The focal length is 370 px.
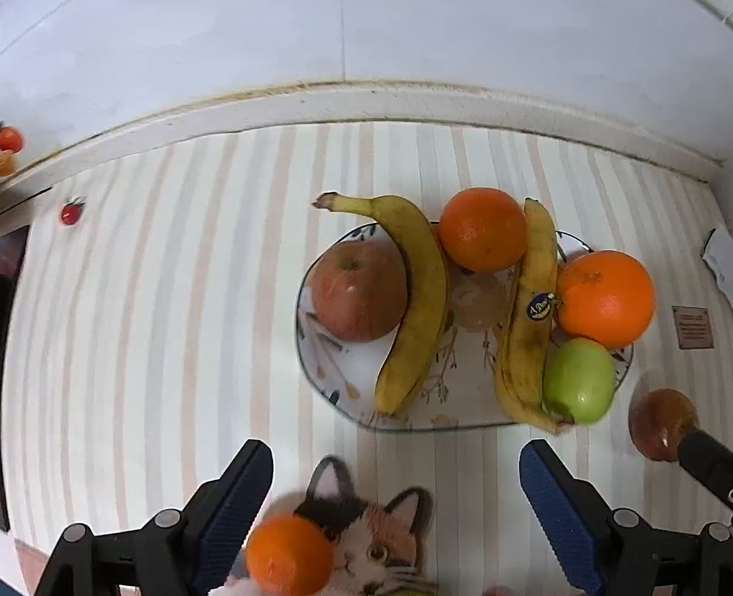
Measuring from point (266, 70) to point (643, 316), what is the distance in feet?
1.293

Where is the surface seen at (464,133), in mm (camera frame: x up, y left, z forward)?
(180, -101, 354)

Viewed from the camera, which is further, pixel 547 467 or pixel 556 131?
pixel 556 131

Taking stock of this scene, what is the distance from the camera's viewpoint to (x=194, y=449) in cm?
25.2

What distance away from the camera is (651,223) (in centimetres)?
32.5

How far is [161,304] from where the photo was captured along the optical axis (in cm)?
29.4

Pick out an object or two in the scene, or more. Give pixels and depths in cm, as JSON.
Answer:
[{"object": "brown label", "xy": [693, 328], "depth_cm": 28.2}, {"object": "patterned plate", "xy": [306, 368], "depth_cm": 24.3}, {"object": "cat-shaped mat", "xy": [368, 534], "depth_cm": 23.0}, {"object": "red apple", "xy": [359, 291], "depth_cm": 21.7}, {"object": "green apple", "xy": [579, 380], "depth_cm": 19.7}]

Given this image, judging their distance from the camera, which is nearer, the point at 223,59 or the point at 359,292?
the point at 359,292

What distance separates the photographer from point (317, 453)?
0.252 m

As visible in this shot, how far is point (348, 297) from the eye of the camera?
21.8 cm

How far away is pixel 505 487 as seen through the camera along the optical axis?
0.239 metres

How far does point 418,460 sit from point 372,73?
13.94 inches

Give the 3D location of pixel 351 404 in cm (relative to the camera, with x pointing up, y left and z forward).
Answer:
(-7.2, 1.1, 24.1)

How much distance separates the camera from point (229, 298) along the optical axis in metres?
0.294

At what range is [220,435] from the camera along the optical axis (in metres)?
0.256

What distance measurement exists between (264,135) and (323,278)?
0.739ft

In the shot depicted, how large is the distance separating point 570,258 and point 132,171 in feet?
1.563

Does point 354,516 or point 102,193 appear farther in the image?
point 102,193
